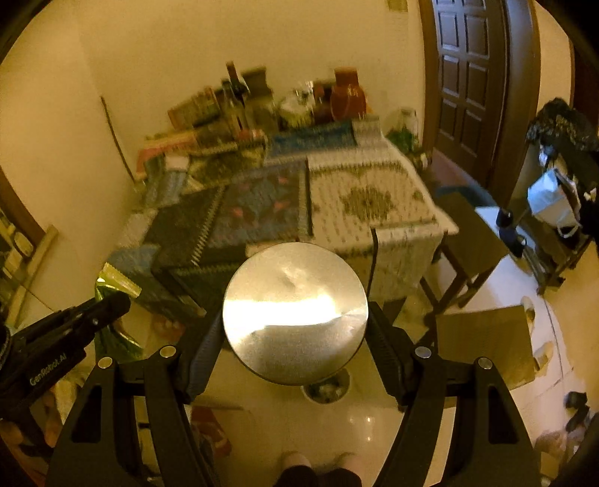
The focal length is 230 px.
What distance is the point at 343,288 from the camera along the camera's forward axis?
10.3cm

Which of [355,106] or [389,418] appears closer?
[355,106]

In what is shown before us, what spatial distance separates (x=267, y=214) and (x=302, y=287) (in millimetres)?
338

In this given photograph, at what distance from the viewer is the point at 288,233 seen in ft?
1.260

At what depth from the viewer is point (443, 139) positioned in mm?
1531

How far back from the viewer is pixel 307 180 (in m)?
0.473

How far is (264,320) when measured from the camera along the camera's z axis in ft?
0.310

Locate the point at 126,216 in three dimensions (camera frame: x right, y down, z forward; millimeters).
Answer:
(-864, -159, 956)

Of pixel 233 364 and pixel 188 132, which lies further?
pixel 233 364

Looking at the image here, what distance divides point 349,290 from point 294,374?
4.5cm

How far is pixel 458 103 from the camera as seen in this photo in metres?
1.160

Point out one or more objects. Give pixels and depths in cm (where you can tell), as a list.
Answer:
- cluttered rack (562, 195)
- round white paper cup (296, 313): 9.6 cm
- floor drain (328, 390): 69.1 cm
- wrapper (116, 285)

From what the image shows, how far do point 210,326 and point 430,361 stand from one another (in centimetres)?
8.9

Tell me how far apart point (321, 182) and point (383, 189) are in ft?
0.423

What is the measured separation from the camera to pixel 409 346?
76mm

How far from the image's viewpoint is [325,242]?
356 mm

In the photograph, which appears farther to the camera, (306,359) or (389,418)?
(389,418)

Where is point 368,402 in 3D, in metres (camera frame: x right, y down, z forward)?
(0.297, 0.612, 0.723)
